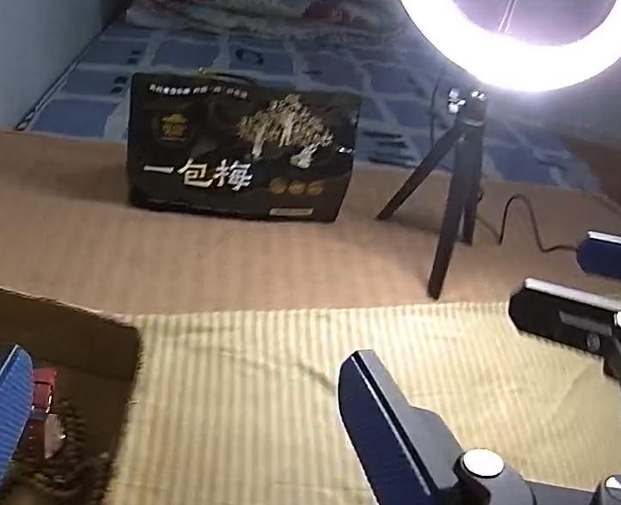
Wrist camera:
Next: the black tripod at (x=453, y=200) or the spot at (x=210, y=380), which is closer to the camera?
The spot at (x=210, y=380) is closer.
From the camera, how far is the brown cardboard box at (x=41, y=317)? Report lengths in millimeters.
Roughly 333 millimeters.
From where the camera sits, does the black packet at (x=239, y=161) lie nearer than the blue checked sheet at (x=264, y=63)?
Yes.
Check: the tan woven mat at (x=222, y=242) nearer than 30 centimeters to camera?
No.
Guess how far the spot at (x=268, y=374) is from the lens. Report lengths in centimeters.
Roughly 41.3 centimeters from the viewpoint.
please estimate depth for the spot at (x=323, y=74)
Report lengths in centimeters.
Around 101.3 centimeters.
